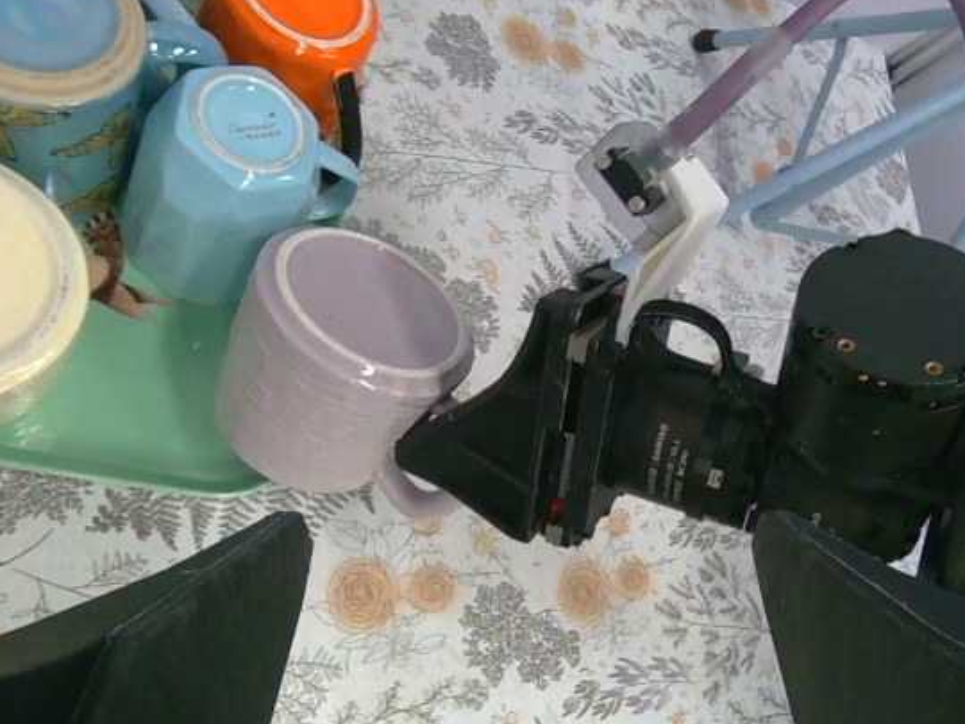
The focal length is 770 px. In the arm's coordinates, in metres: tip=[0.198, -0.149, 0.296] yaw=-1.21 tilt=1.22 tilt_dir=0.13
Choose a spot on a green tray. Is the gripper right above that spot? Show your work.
Green tray: at (125, 413)
Going straight down, the gripper lands at: (229, 593)
Error right in the image ≈ -0.058 m
Error up in the image ≈ 0.083 m
Image right, in the arm's axes = (cos(yaw), sin(yaw)) = (cos(-1.21), sin(-1.21)) = (0.353, -0.936)
Image up, in the arm's axes = (-sin(yaw), cos(yaw)) = (0.936, 0.353)
Move = error right · image right + error up · image up = -0.058 · (0.353, -0.936) + 0.083 · (0.936, 0.353) = (0.057, 0.084) m
New position = tip + move = (0.198, -0.149) + (0.057, 0.084) = (0.255, -0.065) m
Distance to move = √(0.057² + 0.084²) = 0.102 m
Lined up (within 0.02 m)? 0.102 ≥ 0.02, so no
